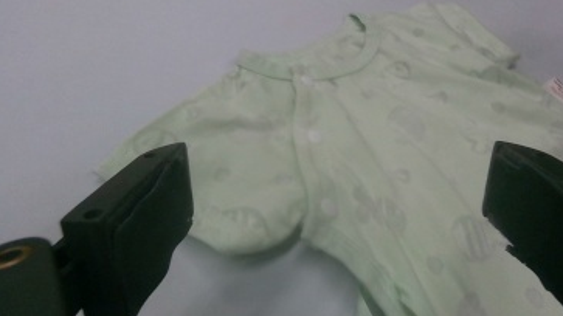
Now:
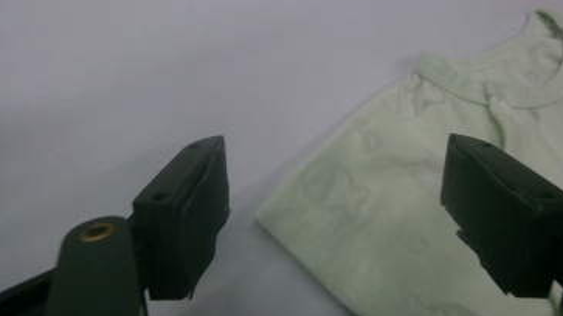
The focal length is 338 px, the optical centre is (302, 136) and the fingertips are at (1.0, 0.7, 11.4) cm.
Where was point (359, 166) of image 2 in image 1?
[182, 130]
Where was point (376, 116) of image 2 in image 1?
[202, 97]
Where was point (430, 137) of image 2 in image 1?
[243, 106]
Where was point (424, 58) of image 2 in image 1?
[242, 53]
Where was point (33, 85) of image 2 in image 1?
out of view
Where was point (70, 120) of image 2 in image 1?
out of view
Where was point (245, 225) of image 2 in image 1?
[84, 175]
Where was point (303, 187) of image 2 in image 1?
[133, 147]
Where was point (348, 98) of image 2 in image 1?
[180, 87]
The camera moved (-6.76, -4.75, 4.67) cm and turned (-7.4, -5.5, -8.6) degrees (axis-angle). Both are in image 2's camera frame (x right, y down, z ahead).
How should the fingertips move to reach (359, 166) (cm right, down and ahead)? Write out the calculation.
Match in image 1: (182, 130)
Lens distortion: small
Corrected for the turn = (182, 130) rotated by (7.4, 5.5, 8.6) degrees = (221, 72)
Disparity in x = 221 - 359 = -138 px
Pixels from centre = 221 - 302 = -81 px
Depth = (focal length × move right - pixels from centre × move ahead) / disparity = (338 × (-6.76) - (-81) × 4.67) / (-138) = (-2284.88 - (-378.27)) / (-138) = -1906.61 / (-138) = 13.8 cm
Right of the camera = (x - centre x) × depth / focal length = (359 - 302) × 13.8 / 338 = 2.3 cm
Down from the camera = (y - centre y) × depth / focal length = (166 - 136) × 13.8 / 338 = 1.2 cm
From the fingertips = (right, down, depth) - fingertips = (2.3, 1.2, 13.8) - (1.0, 0.7, 11.4) = (1.3, 0.5, 2.4) cm
If I closed now, would that point be between the fingertips? no
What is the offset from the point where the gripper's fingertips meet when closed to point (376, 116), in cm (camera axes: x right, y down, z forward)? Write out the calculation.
Match in image 1: (202, 97)
Lens distortion: small
Corrected for the turn = (202, 97) rotated by (7.4, 5.5, 8.6) degrees = (244, 41)
Disparity in x = 244 - 376 = -132 px
Pixels from centre = 244 - 302 = -58 px
Depth = (focal length × move right - pixels from centre × move ahead) / disparity = (338 × (-6.76) - (-58) × 4.67) / (-132) = (-2284.88 - (-270.86)) / (-132) = -2014.02 / (-132) = 15.3 cm
Right of the camera = (x - centre x) × depth / focal length = (376 - 302) × 15.3 / 338 = 3.3 cm
Down from the camera = (y - centre y) × depth / focal length = (116 - 136) × 15.3 / 338 = -0.9 cm
From the fingertips = (right, down, depth) - fingertips = (3.3, -0.9, 15.3) - (1.0, 0.7, 11.4) = (2.3, -1.6, 3.9) cm
If I closed now, would that point be between the fingertips? no
